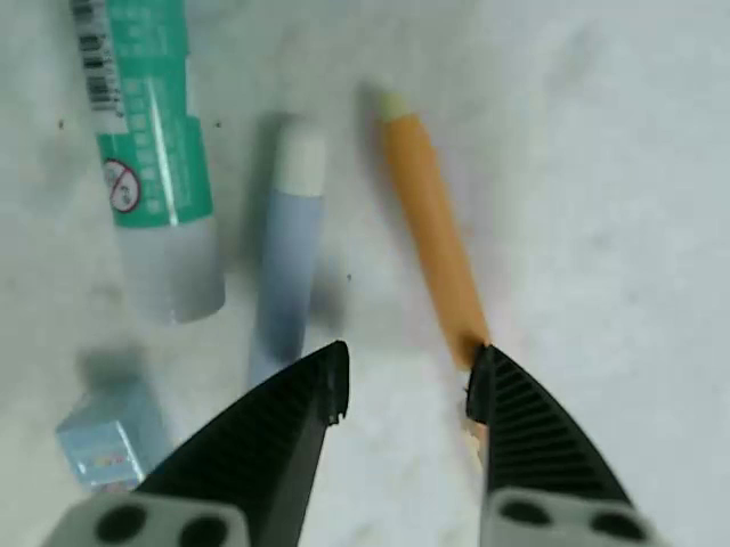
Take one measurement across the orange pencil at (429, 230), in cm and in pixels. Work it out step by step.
Physical size ≈ 1.2 cm
Edge pixels: (411, 236), (455, 222)
Size in pixels = √((455 - 411)² + (236 - 222)²) = 46 px
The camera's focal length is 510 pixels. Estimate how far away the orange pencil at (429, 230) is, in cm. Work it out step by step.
Depth = focal length · physical size / size in pixels = 510 · 1.2 / 46 = 13.3 cm
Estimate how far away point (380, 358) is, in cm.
15.7
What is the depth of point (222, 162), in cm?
13.0
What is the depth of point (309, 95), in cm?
12.5
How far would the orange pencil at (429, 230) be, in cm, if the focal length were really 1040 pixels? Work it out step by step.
Depth = focal length · physical size / size in pixels = 1040 · 1.2 / 46 = 27.1 cm
